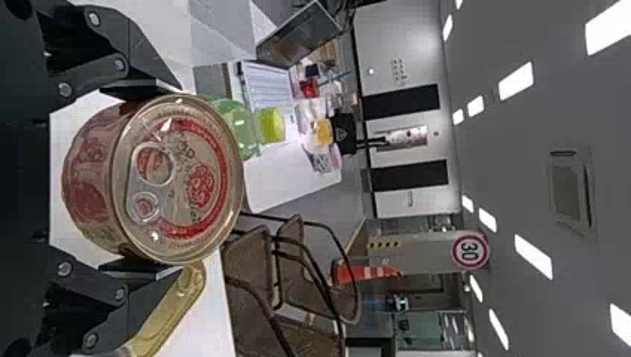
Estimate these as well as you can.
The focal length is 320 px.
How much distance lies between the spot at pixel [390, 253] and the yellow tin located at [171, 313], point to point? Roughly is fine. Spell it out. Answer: Five hundred one centimetres.
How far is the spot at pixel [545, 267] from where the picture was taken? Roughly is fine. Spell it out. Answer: Three hundred seventy-six centimetres.
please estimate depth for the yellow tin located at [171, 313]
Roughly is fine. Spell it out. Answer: Twenty-seven centimetres.
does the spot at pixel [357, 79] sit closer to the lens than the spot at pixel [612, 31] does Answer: No.
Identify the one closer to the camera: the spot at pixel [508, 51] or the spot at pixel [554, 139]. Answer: The spot at pixel [554, 139].
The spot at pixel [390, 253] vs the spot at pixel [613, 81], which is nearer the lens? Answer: The spot at pixel [613, 81].
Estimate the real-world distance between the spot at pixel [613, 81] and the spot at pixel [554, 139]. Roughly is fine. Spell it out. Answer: Ninety-seven centimetres.
